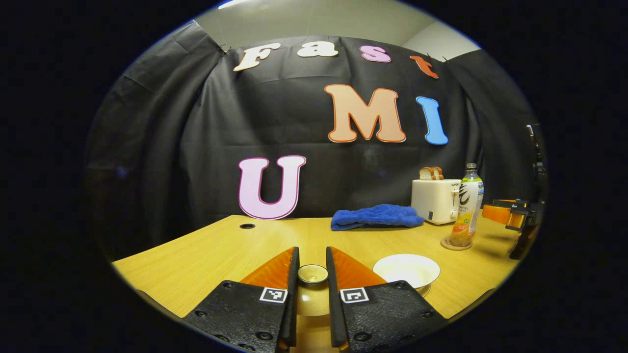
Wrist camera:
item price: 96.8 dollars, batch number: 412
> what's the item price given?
the item price is 96.8 dollars.
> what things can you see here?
there's a toaster with bread in it, a bottle, a blue cloth, a white bowl, a small round container between the gripper fingers, and some big letters on a black curtain.
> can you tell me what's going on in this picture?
a gripper with two orange and black fingers is pointed at a wooden table holding a few household items, with big colourful letters on a black curtain behind it.
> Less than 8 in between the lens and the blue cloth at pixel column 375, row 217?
no
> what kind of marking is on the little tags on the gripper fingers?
black and white square markers
